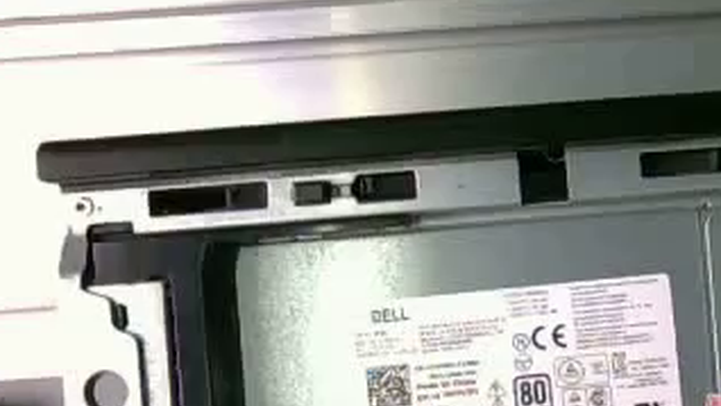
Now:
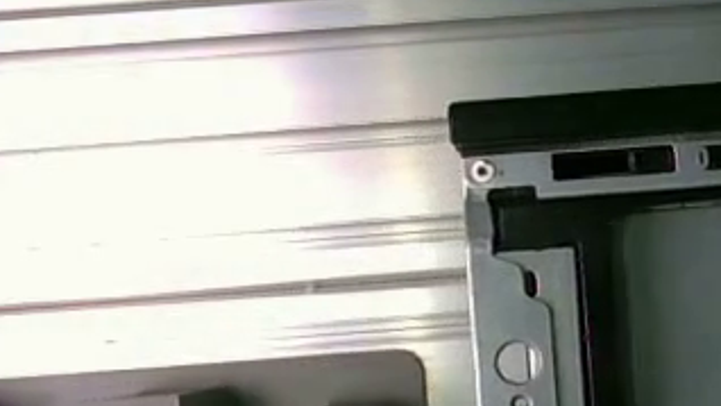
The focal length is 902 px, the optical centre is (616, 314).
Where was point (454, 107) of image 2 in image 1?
[44, 147]
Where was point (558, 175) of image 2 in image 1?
[155, 211]
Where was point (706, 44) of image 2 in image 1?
[474, 67]
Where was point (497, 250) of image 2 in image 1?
[88, 284]
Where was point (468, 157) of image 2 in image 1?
[68, 194]
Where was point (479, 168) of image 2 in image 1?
[78, 205]
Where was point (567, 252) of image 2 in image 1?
[158, 286]
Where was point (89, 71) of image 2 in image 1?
out of view
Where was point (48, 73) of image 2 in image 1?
out of view
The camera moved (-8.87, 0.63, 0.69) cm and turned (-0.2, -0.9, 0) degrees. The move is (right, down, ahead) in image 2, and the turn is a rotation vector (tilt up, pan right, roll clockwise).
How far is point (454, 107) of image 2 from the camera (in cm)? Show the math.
Same point in image 1: (44, 147)
Lens distortion: too large to triangulate
Depth ≈ 19.2 cm
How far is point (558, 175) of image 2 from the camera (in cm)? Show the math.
Same point in image 1: (155, 211)
Lens distortion: small
Without the rotation = (155, 211) rotated by (0.2, 0.9, 0) degrees = (173, 209)
Shift in x = 173 - 558 = -385 px
Pixels from centre = 173 - 616 = -443 px
Depth = (focal length * move right - pixels from centre * move ahead) / shift = (902 * (-8.87) - (-443) * 0.69) / (-385) = (-8000.74 - (-305.67)) / (-385) = -7695.07 / (-385) = 20.0 cm
